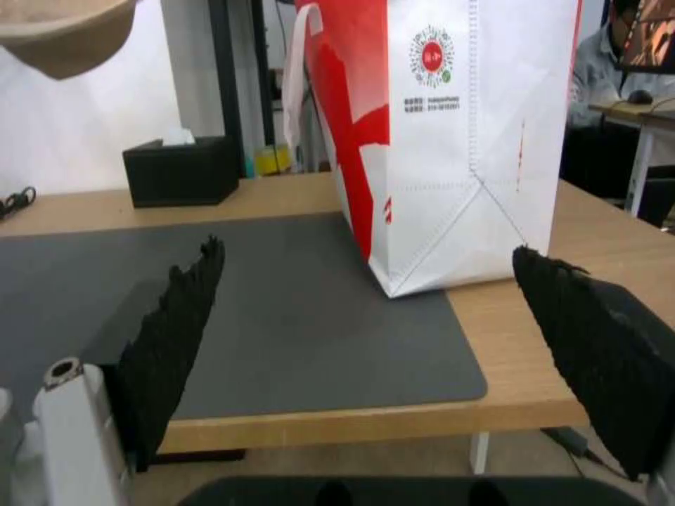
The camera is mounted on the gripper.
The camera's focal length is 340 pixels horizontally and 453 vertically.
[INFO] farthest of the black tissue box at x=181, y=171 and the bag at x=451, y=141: the black tissue box
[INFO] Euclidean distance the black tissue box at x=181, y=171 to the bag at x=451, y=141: 57.5 cm
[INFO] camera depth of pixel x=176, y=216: 69.8 cm
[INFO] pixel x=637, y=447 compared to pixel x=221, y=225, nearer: pixel x=637, y=447
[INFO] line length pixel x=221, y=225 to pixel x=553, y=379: 53.5 cm
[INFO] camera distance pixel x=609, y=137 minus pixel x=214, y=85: 81.0 cm
